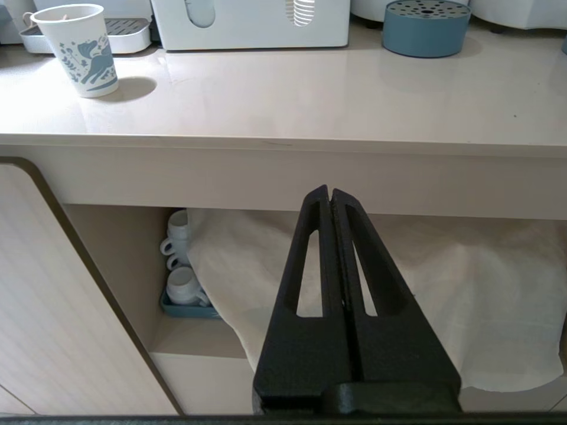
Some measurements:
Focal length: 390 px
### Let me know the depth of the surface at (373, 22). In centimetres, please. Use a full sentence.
The surface at (373, 22) is at a depth of 64.1 cm.

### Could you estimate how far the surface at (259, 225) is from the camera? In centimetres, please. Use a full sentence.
Relative to the camera, the surface at (259, 225) sits at a depth of 72.7 cm.

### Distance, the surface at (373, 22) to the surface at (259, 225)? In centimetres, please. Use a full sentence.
Between the surface at (373, 22) and the surface at (259, 225), the distance is 40.4 cm.

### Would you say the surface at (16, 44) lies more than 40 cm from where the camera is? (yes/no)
yes

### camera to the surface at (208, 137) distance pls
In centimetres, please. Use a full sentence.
From where the picture was taken, the surface at (208, 137) is about 39.7 cm away.

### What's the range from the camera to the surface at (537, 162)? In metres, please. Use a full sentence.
In this image, the depth of the surface at (537, 162) is roughly 0.377 m.

